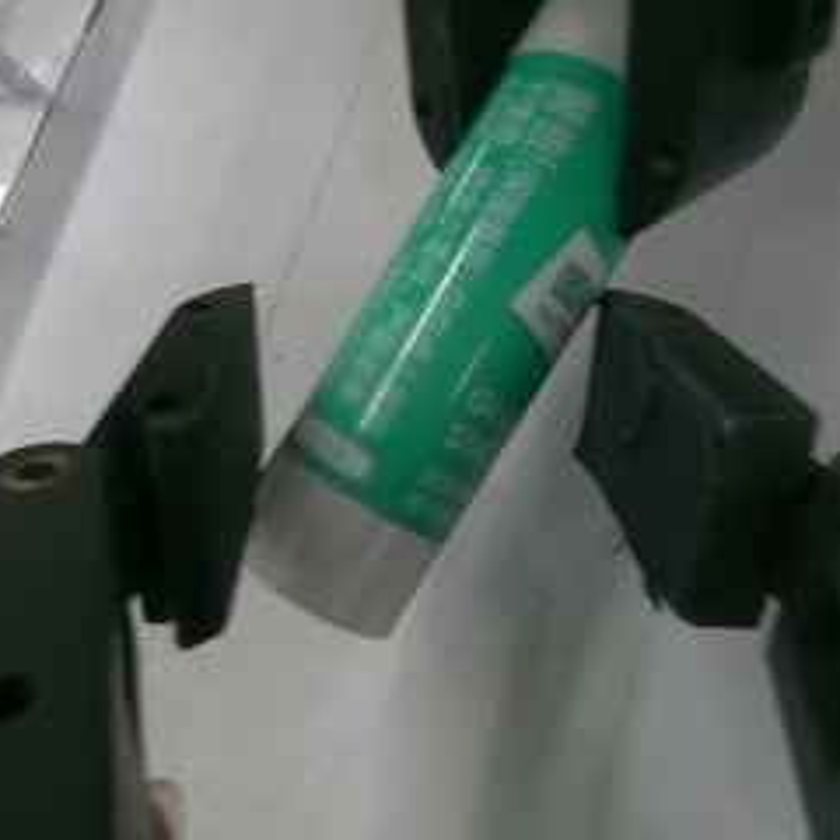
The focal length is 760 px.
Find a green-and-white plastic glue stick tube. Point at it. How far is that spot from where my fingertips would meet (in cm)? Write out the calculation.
Where the fingertips would meet: pixel (408, 387), depth ≈ 10.8 cm
Green-and-white plastic glue stick tube: pixel (512, 250), depth ≈ 8.0 cm
Forward = object depth − fingertip depth = 8.0 − 10.8 = -2.8 cm
Right of the fingertips ≈ 1.0 cm
Down from the fingertips ≈ -1.3 cm
Total distance = √(forward² + right² + down²) = √((-2.8)² + 1.0² + (-1.3)²) = 3.2 cm
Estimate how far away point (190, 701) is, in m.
0.153
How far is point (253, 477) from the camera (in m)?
0.084
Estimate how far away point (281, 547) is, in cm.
8.2
